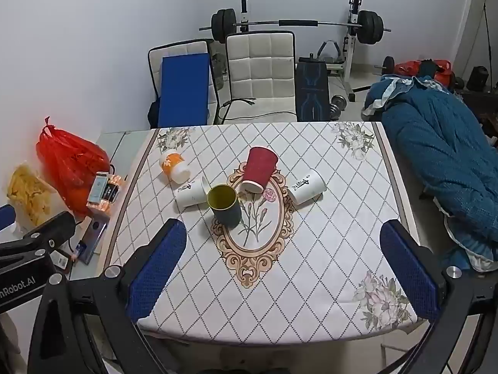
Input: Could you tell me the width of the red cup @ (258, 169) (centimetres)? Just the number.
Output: 7.5
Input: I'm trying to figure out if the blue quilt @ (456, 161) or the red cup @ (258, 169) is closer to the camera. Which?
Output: red cup
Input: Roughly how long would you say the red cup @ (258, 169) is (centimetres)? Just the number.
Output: 12.9
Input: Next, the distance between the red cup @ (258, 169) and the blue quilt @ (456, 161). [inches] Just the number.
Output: 46.7
